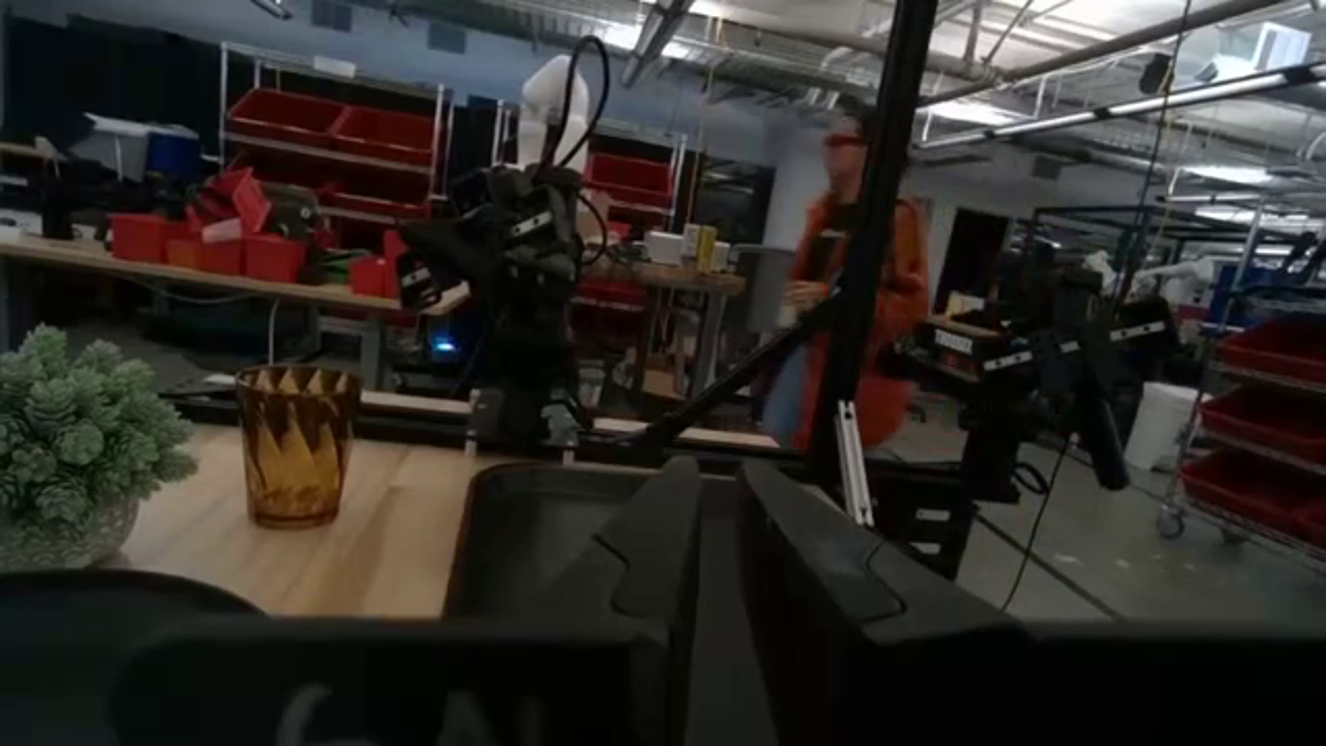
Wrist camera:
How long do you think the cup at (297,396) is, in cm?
12.5 cm
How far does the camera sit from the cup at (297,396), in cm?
49.3 cm
